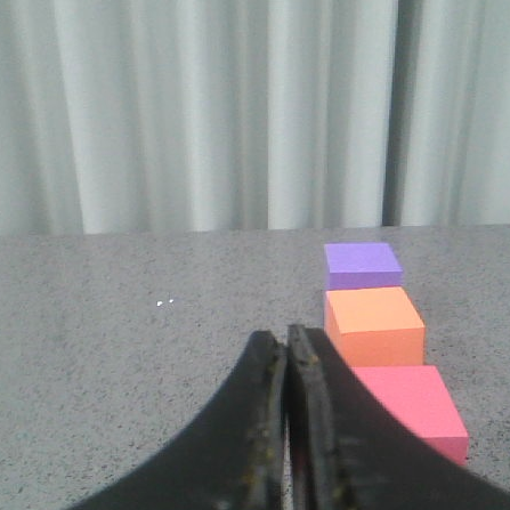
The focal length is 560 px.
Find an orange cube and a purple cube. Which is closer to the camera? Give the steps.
Orange cube: pixel (373, 326), depth ≈ 38.8 cm
Purple cube: pixel (356, 265), depth ≈ 48.0 cm
Comparison: 38.8 < 48.0
Closer: orange cube
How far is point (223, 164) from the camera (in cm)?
69.8
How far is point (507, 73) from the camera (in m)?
0.671
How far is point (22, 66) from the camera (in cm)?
66.1
